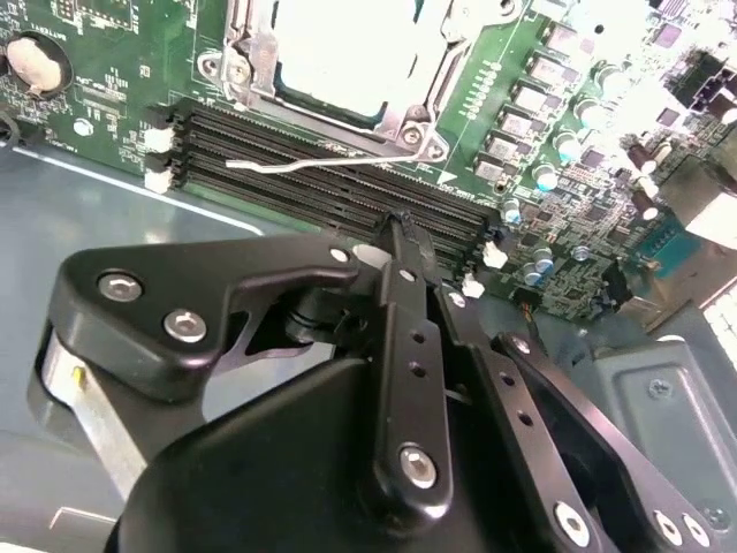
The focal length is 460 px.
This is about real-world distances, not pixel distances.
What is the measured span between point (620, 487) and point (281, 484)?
67 millimetres

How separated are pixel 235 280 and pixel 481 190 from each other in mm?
138

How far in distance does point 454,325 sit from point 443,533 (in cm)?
5.8

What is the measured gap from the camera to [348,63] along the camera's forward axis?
162 millimetres

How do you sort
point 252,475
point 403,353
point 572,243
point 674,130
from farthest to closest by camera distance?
point 572,243 → point 674,130 → point 403,353 → point 252,475

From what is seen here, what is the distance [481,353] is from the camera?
0.10 meters

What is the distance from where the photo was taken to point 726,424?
0.504 ft

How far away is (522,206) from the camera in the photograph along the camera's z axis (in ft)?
0.66

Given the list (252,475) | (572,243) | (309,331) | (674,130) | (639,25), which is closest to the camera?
(252,475)

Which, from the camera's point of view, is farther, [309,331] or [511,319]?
[511,319]

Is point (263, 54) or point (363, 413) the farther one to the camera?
point (263, 54)

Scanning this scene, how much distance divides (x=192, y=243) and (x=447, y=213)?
136 mm

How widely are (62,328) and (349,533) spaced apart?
53mm

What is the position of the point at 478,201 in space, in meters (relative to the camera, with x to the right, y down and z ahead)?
(0.049, -0.032, 0.202)

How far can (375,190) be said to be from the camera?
0.20 metres

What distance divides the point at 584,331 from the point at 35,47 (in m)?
0.28

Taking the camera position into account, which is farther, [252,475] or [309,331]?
[309,331]

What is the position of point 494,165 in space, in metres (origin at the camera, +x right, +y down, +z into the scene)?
(0.051, -0.043, 0.182)

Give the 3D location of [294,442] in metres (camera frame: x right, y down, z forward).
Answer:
(-0.011, 0.026, 0.068)

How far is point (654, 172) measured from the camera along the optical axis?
182mm

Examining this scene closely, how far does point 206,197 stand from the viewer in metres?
0.21

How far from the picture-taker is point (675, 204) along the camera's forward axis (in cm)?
17.6

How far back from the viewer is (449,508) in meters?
0.07
